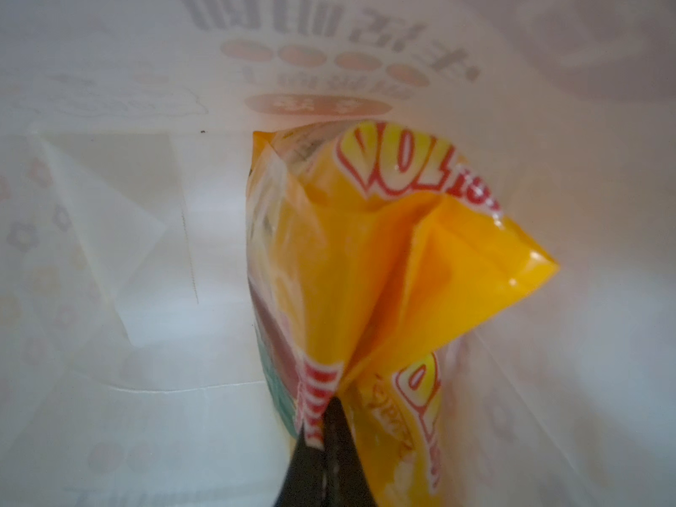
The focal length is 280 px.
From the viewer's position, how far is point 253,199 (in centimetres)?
10.6

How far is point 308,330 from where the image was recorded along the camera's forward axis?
0.080 meters

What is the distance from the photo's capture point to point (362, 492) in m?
0.060

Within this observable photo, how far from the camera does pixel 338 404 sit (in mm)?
86

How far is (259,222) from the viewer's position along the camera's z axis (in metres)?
0.109

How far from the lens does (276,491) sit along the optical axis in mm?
194
